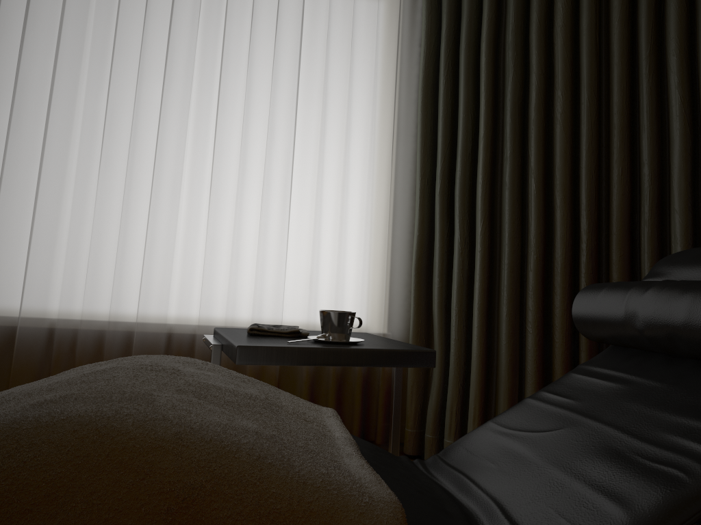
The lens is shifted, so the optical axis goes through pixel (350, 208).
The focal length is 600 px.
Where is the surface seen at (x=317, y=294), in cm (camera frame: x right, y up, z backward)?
(-14, -36, -250)

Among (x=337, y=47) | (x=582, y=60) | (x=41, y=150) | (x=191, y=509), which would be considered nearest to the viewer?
(x=191, y=509)

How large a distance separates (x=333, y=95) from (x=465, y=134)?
2.00 feet

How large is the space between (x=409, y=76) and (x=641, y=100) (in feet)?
3.20

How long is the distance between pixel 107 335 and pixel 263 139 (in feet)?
3.26

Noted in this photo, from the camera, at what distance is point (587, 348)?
6.84ft

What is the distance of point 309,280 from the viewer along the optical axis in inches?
98.9

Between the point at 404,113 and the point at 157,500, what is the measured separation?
222cm

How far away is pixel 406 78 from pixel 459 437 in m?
1.50

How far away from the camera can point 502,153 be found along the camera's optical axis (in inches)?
94.2

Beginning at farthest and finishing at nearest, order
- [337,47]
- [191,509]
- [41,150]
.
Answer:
1. [337,47]
2. [41,150]
3. [191,509]

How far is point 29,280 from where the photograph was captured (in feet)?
7.58

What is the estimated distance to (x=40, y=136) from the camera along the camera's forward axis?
2.43 m

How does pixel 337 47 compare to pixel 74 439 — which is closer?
pixel 74 439

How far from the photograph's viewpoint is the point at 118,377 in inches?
34.3

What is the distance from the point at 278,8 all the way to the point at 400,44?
0.55 meters

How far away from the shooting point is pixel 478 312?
7.41 feet

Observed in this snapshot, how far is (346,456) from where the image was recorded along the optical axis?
0.83 metres

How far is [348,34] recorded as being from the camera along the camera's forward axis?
2.69 metres

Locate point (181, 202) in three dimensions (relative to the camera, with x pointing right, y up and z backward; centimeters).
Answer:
(-70, 3, -249)

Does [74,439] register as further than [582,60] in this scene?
No

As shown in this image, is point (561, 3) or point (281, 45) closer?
point (561, 3)

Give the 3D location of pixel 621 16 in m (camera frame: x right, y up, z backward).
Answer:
(0.97, 0.69, -2.17)
